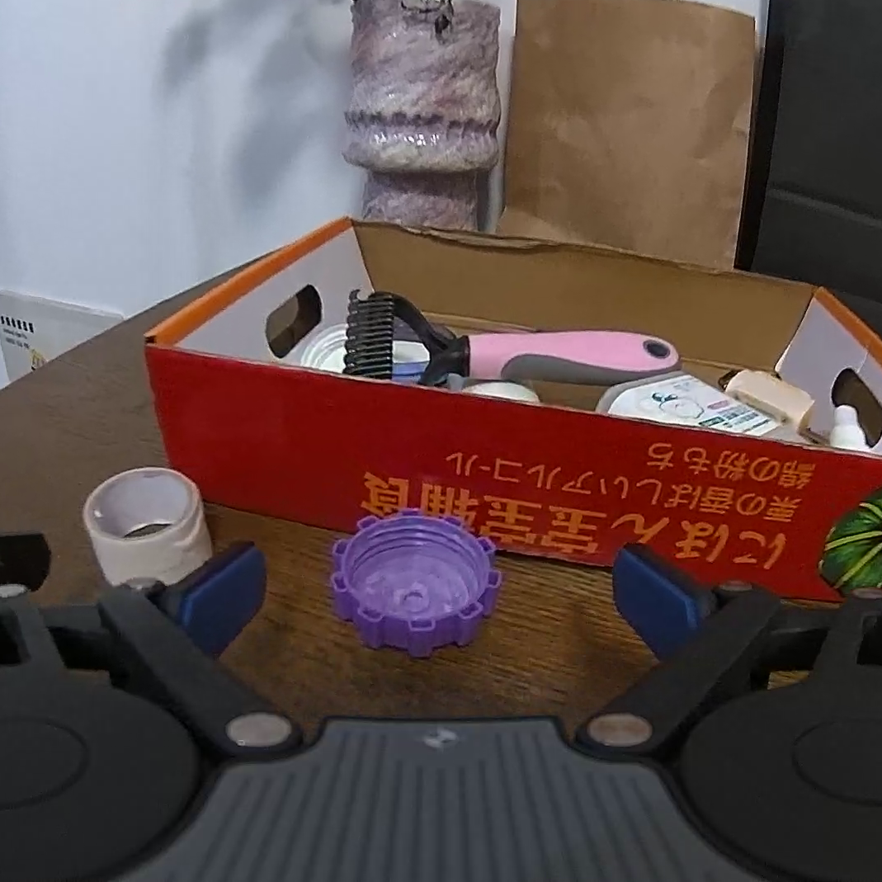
- camera range to the pink-handled brush at <594, 358>: 11 inches
- more distant: the white tape roll at <144, 503> or the purple lid at <415, 582>: the white tape roll
- the purple lid at <415, 582> est. width: 2 inches
